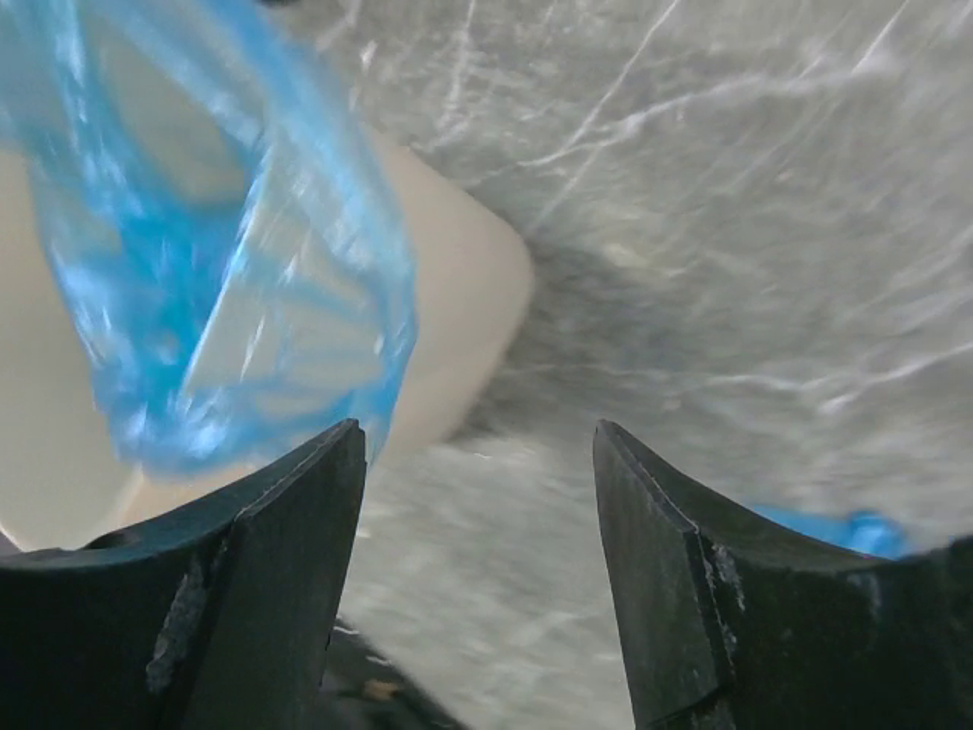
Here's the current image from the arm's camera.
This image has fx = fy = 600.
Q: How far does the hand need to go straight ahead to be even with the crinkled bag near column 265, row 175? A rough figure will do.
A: Around 68 mm.
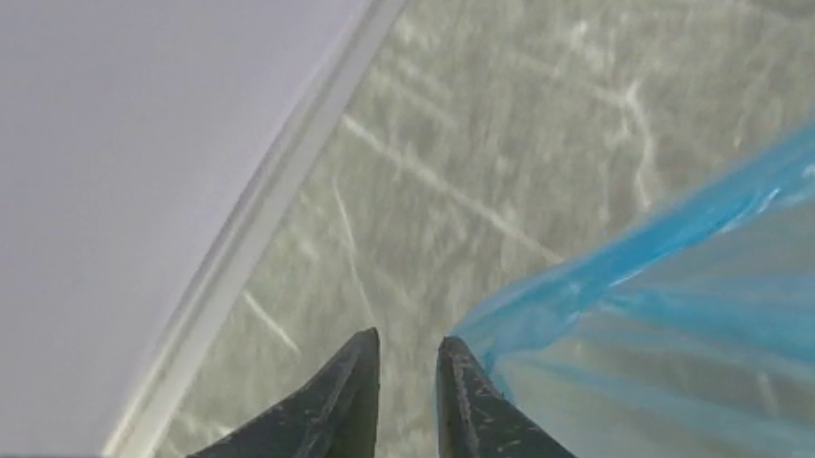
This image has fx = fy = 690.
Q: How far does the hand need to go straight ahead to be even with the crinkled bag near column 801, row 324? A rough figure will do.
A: Around 147 mm.
